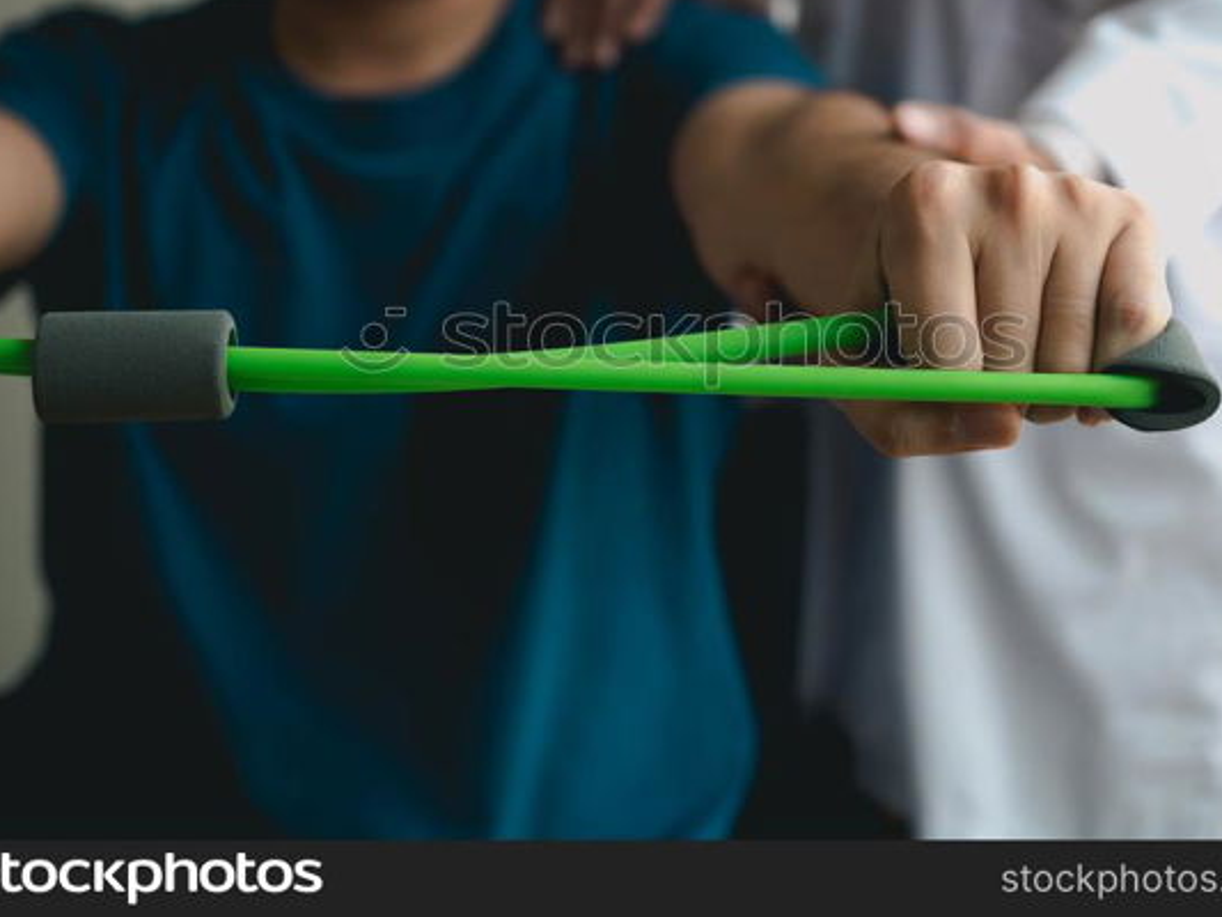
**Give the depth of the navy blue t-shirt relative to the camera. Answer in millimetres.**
That's 1170 mm.

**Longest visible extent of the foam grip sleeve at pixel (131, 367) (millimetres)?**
My estimate is 70 mm.

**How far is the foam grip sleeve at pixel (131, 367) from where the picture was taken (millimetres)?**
Approximately 746 mm.

